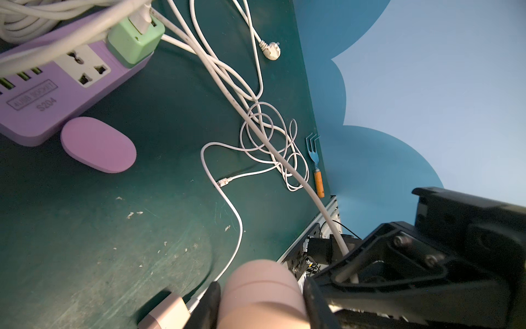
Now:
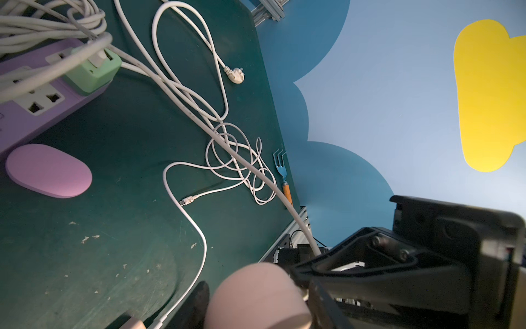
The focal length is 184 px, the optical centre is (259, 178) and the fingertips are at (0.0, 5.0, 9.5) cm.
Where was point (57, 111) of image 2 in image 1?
[105, 84]
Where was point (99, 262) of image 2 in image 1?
[143, 237]
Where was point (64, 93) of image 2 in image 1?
[110, 65]
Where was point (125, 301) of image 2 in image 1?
[166, 277]
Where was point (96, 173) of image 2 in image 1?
[139, 150]
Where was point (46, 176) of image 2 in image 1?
[96, 150]
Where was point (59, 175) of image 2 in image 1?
[107, 149]
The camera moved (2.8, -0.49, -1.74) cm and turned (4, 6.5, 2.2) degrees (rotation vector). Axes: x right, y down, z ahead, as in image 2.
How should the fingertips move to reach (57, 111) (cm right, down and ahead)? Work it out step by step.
Same point in image 1: (105, 84)
Lens distortion: small, but non-square pixels can throw off triangulation
Depth ≈ 18.4 cm
Right of the camera ≈ -20.1 cm
Down from the camera ≈ -6.3 cm
From the fingertips = (right, down, depth) - fingertips = (-20.1, -6.3, 18.4) - (0.0, 5.0, 9.5) = (-20.1, -11.3, 8.9) cm
Is that point where the fingertips would close? no
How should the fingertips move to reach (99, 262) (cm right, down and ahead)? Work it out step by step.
Same point in image 1: (143, 237)
Lens distortion: small
Corrected for the turn = (143, 237) rotated by (-4, -6.5, -2.2) degrees = (111, 263)
Parallax in x = 111 - 99 = 12 px
Pixels from centre = 111 - 259 = -148 px
Depth = (focal length · move right - pixels from centre · move ahead) / parallax = (184 · 2.8 - (-148) · (-1.74)) / 12 = (515.2 - 257.52) / 12 = 257.68 / 12 = 21.5 cm
Right of the camera ≈ -18.8 cm
Down from the camera ≈ 9.0 cm
From the fingertips = (right, down, depth) - fingertips = (-18.8, 9.0, 21.5) - (0.0, 5.0, 9.5) = (-18.8, 4.0, 12.0) cm
Is that point where the fingertips would close? no
